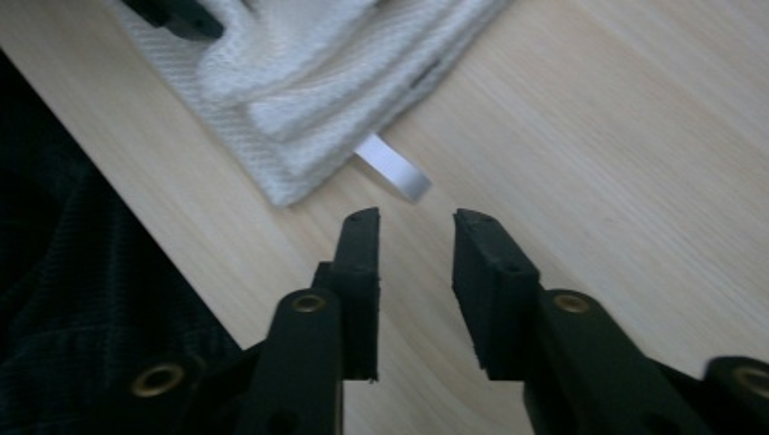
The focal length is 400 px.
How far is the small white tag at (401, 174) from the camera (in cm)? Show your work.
Real span ≈ 3.1 cm
Edges: (364, 141), (423, 194)
Span in pixels = sqrt((423 - 364)^2 + (194 - 141)^2) = 79 px
Distance = focal length * real span / span in pixels = 400 * 3.1 / 79 = 15.7 cm
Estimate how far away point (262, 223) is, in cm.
15.6
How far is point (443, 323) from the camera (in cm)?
14.3
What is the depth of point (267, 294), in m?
0.151
